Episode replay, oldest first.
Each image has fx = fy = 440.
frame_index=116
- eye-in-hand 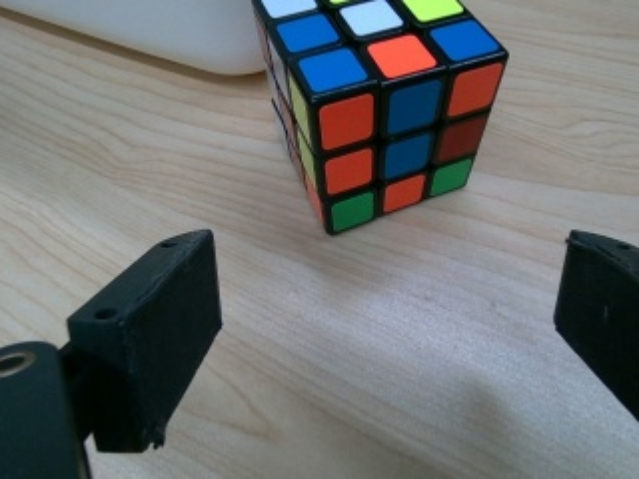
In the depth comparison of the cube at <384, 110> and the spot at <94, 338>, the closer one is the spot at <94, 338>.
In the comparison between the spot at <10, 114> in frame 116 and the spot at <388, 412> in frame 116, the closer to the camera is the spot at <388, 412> in frame 116.
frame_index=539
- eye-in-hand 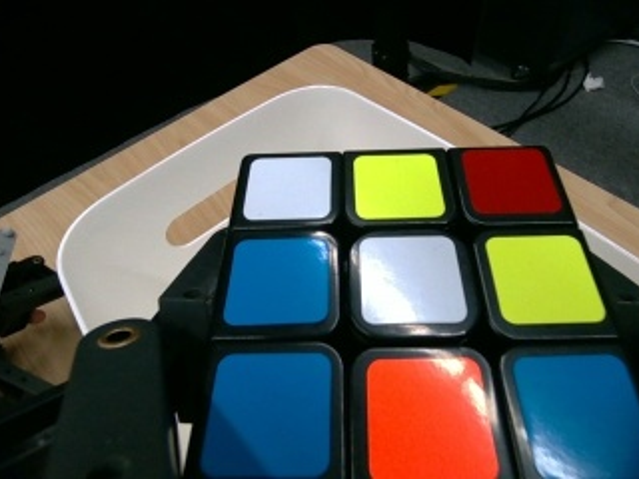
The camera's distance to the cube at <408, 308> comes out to 69 mm.
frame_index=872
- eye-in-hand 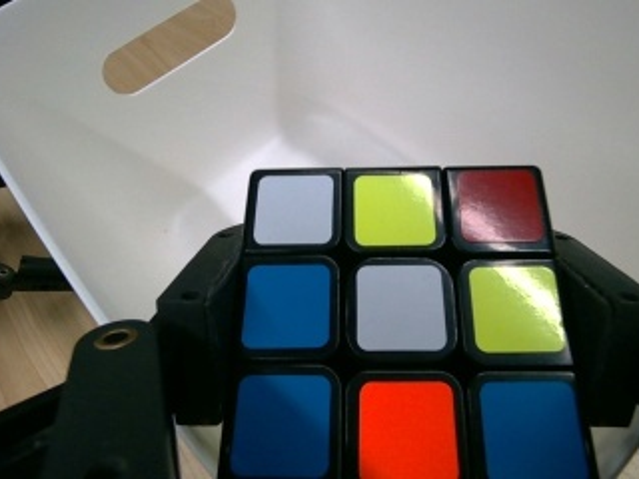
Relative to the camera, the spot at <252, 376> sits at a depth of 76 mm.
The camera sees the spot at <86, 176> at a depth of 234 mm.
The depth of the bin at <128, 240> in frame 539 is 249 mm.
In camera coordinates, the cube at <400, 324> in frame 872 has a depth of 76 mm.
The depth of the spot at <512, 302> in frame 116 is 133 mm.
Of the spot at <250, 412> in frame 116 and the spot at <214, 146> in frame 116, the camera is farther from the spot at <214, 146> in frame 116.
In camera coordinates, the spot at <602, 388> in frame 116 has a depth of 117 mm.
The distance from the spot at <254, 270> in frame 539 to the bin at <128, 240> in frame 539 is 198 mm.
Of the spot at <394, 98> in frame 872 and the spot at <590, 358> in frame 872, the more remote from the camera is the spot at <394, 98> in frame 872.
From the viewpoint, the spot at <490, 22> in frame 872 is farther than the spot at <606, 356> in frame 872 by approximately 117 mm.
